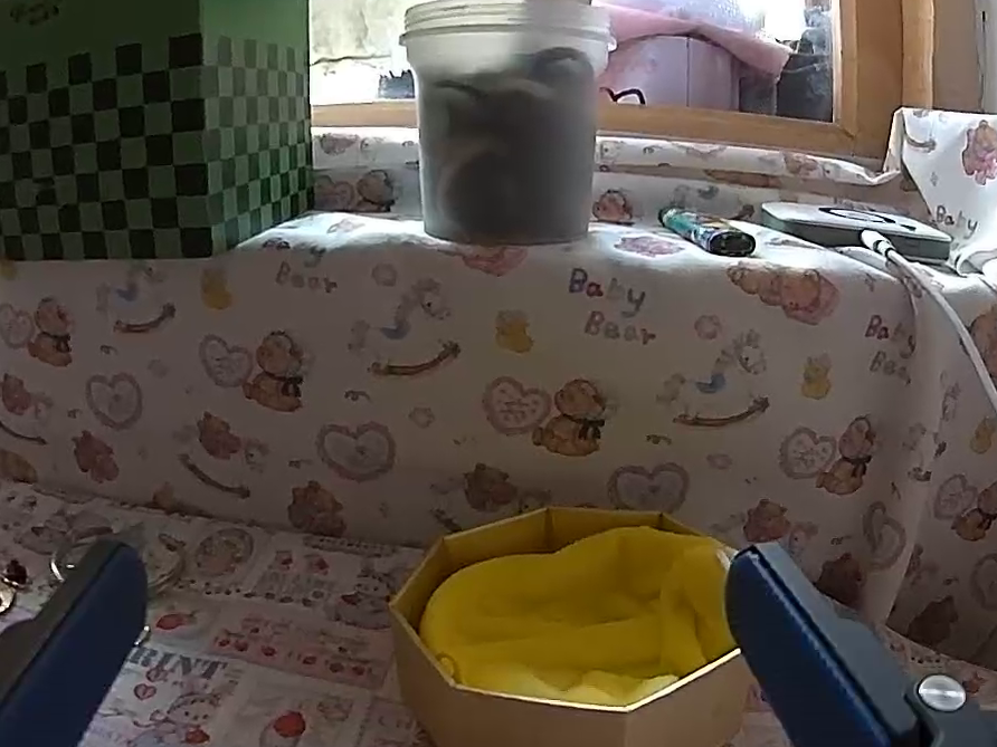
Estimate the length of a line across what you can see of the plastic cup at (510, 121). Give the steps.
Real size ≈ 7.6 cm
Endpoints: (418, 121), (596, 121)
Apparent size = 596 - 418 = 178 px
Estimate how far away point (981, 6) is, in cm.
27.7
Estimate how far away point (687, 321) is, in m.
0.26
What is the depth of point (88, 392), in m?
0.32
